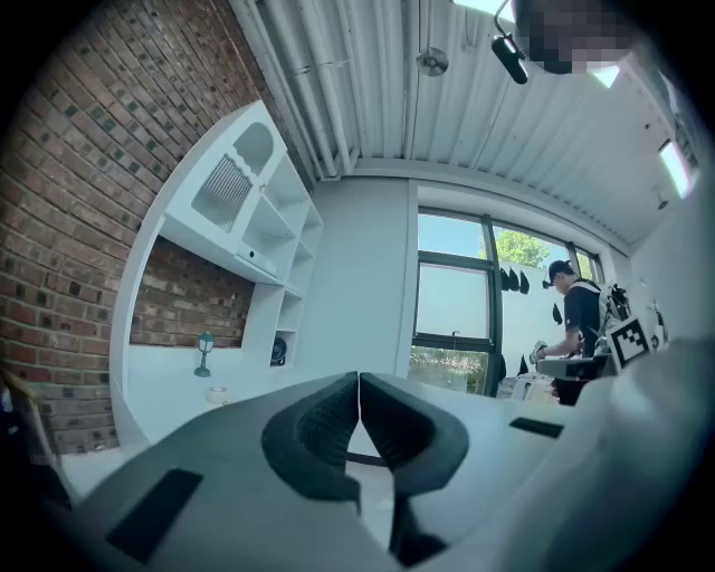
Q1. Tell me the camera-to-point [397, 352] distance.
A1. 1.23 meters

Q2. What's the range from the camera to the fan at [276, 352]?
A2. 0.99 meters

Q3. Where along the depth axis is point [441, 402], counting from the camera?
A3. 0.06 meters

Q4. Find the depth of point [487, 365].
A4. 1.41 meters

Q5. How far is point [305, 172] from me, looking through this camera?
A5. 1.60 meters

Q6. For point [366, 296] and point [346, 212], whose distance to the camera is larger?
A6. Point [346, 212]

